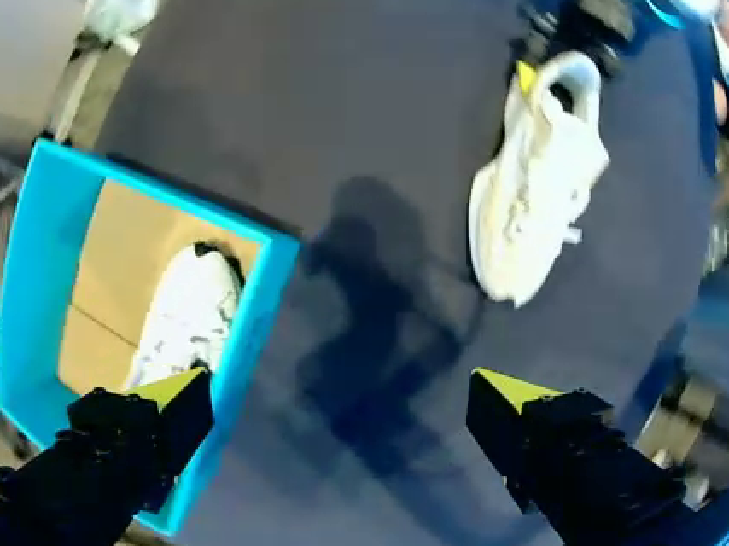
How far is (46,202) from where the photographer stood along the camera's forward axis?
0.945 ft

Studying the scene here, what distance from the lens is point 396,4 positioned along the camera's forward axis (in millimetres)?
376

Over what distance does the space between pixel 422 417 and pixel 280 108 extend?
0.41 metres

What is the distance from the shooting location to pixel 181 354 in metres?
0.32

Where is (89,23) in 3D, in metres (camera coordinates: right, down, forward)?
(-1.145, -1.019, 0.895)

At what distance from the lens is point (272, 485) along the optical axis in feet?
1.41

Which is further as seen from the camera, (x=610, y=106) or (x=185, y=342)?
(x=610, y=106)

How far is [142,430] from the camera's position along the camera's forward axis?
0.213 feet

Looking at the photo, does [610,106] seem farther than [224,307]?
Yes

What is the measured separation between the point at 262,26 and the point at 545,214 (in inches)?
16.13

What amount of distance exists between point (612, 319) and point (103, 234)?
70.9 cm

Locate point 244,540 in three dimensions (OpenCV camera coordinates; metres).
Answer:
(-0.180, 0.437, 0.441)

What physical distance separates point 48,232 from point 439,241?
475 mm

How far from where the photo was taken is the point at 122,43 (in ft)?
3.45

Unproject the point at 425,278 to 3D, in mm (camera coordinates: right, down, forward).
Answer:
(70, 7, 410)

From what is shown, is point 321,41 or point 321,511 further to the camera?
point 321,511

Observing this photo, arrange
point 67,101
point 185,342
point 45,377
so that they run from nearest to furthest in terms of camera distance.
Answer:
1. point 185,342
2. point 45,377
3. point 67,101

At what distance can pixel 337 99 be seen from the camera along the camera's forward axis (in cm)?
38.8

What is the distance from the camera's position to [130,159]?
385 mm

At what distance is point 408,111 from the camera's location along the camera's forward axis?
391 mm

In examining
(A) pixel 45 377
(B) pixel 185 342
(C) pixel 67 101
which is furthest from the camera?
(C) pixel 67 101

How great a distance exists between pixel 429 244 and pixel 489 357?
160 mm

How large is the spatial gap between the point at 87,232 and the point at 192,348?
0.25m
